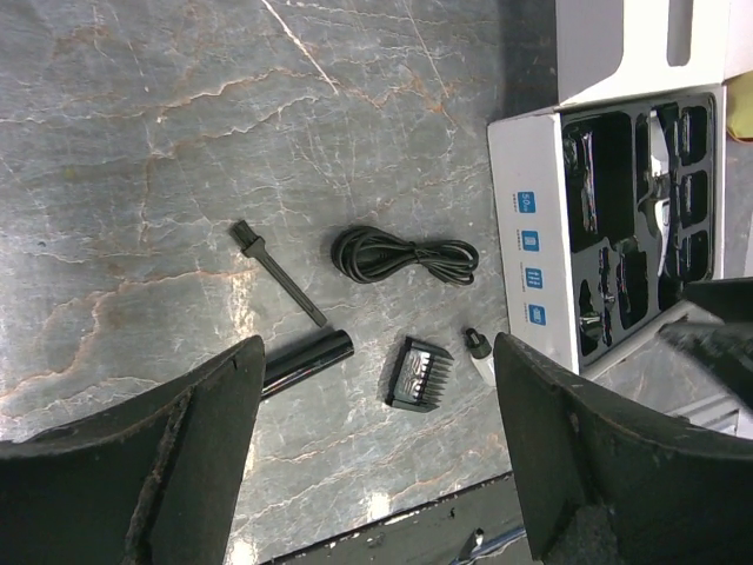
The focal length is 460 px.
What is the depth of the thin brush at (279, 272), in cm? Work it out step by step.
Actual span ≈ 7.9 cm
Endpoints: (232, 225), (326, 319)
Span in pixels = √((326 - 232)² + (319 - 225)²) = 133 px
Distance = focal length × actual span / span in pixels = 460 × 7.9 / 133 = 27.3 cm
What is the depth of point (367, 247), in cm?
28.1
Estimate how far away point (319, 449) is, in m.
0.298
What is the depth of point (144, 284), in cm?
22.8
